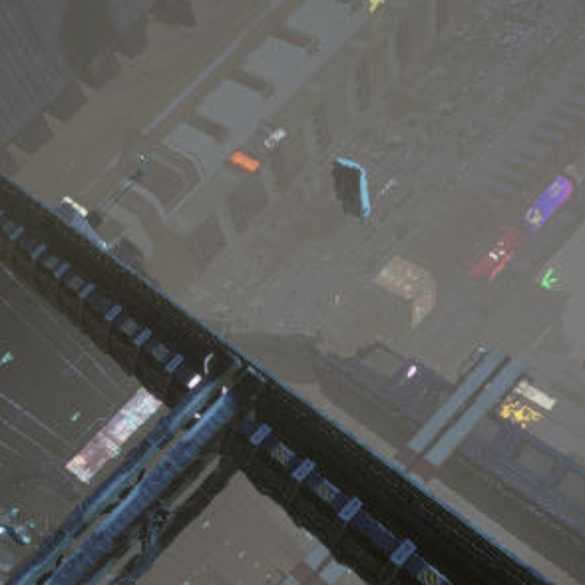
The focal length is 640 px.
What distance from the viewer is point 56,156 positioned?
215 ft

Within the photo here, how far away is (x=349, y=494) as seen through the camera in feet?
46.0

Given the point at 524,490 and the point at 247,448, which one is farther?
the point at 524,490

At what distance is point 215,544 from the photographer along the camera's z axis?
179 feet

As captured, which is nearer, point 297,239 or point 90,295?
point 90,295

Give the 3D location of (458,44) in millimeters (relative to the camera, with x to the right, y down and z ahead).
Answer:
(19028, -29010, 86899)

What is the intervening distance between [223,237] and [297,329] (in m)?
19.3

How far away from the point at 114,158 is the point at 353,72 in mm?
23930

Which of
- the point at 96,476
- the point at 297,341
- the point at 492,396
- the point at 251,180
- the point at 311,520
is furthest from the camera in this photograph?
the point at 251,180

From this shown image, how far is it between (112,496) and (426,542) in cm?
725

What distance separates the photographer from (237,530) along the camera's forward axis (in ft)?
184

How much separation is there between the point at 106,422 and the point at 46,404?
4165 millimetres

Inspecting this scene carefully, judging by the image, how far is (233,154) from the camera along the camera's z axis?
61466 mm

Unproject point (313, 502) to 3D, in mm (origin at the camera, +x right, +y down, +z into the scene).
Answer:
(440, 4690, 13877)

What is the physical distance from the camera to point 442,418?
38469 millimetres

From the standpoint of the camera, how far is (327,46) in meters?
65.0

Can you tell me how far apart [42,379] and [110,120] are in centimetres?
4090

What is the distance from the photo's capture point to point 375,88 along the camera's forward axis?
69.7 metres

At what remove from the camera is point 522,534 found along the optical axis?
38.5 meters

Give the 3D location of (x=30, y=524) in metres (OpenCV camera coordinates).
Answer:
(-13.58, 12.05, 30.15)

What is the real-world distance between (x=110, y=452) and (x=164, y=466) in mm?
21897

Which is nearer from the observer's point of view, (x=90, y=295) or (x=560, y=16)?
(x=90, y=295)

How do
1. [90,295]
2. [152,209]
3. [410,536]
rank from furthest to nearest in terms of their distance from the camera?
1. [152,209]
2. [90,295]
3. [410,536]
